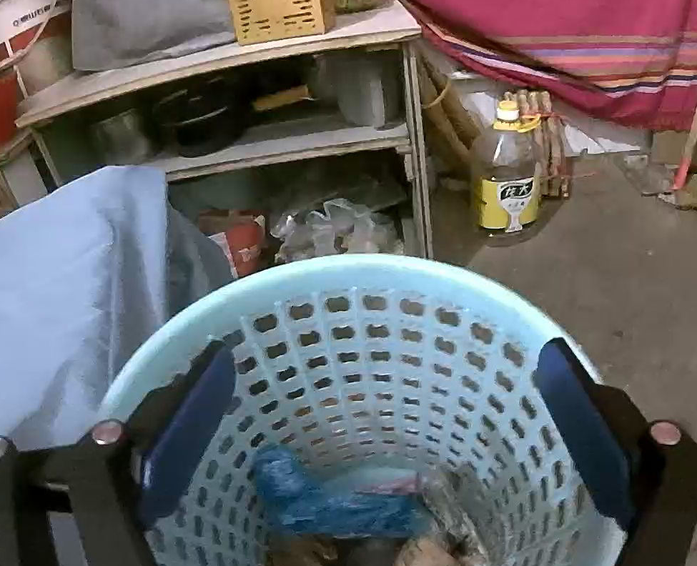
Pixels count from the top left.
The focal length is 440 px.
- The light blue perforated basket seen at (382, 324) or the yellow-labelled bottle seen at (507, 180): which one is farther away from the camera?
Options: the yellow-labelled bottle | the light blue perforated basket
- the yellow-labelled bottle
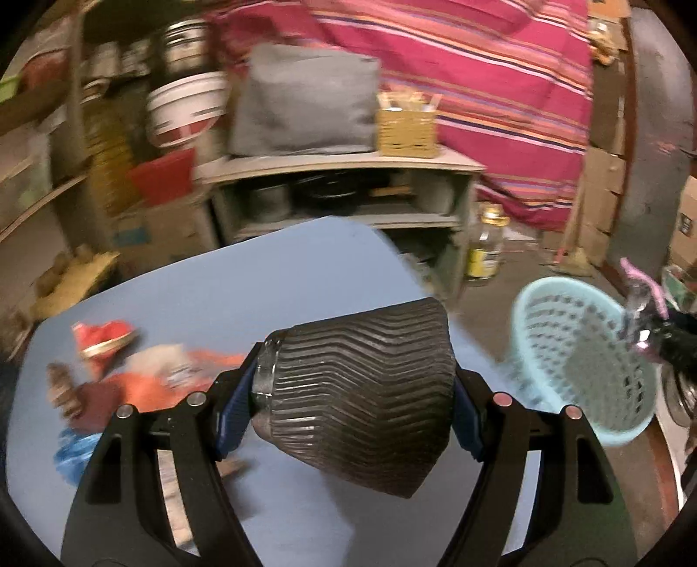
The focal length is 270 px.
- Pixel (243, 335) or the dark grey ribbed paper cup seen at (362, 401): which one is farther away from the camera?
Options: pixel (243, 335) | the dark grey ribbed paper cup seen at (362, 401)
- pixel (243, 335)
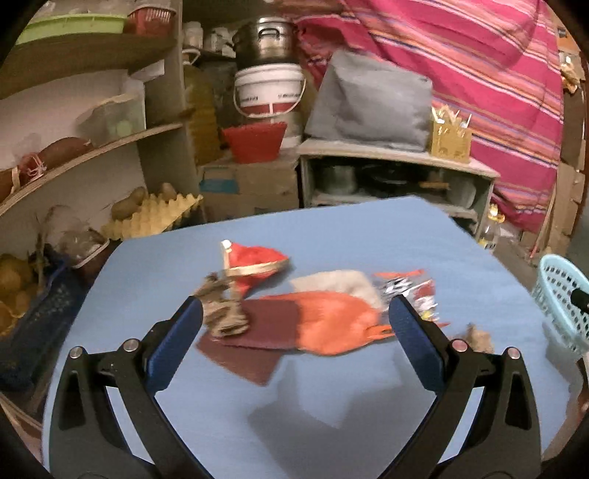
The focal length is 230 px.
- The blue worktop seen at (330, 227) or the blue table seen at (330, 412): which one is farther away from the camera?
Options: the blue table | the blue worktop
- the blue worktop
